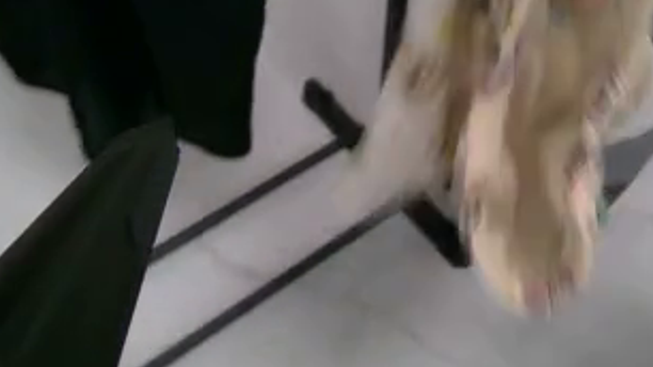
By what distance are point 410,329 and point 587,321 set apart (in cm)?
25.1

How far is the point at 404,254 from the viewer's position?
1.006 m

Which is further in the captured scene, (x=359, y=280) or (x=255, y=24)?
(x=359, y=280)

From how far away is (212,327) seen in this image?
940mm

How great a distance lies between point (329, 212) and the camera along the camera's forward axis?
1045mm

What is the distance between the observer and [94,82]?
0.609 metres

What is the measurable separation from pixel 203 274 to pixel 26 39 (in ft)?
1.469

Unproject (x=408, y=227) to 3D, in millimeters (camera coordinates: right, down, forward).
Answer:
(123, 65, 1029)

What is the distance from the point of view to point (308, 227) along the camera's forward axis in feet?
3.384

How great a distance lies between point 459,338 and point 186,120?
49.6 centimetres

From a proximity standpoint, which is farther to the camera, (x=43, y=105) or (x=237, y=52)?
(x=43, y=105)

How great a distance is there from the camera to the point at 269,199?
3.466 ft

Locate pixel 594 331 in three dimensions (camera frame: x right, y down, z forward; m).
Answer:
(0.373, 0.206, 0.944)

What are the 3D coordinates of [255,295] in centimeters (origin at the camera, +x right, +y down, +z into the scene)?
(-9.5, 15.2, 96.7)

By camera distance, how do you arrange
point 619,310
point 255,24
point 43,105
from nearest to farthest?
point 255,24 < point 619,310 < point 43,105

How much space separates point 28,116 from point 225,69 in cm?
65.7

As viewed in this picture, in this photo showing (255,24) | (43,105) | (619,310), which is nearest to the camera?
(255,24)

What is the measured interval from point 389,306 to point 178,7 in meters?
0.564

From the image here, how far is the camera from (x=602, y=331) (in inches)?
37.18

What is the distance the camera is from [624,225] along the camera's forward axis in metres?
1.036

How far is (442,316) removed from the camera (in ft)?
3.135

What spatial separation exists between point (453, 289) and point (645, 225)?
1.077ft
